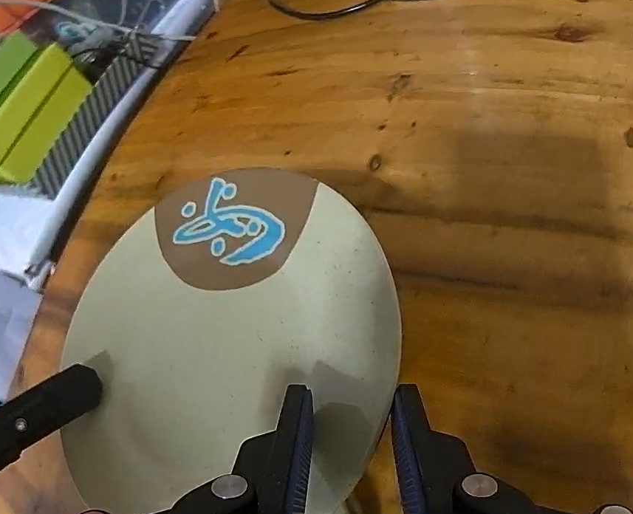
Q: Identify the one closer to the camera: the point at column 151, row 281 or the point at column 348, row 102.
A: point at column 151, row 281
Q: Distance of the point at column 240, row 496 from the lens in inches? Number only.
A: 2.9
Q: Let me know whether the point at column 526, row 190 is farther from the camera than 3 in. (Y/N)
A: Y
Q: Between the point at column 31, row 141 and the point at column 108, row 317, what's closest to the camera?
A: point at column 108, row 317
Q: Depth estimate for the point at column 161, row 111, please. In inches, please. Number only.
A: 15.4
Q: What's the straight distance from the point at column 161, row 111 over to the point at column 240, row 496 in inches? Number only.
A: 15.3
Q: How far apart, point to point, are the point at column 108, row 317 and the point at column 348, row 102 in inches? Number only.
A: 7.7
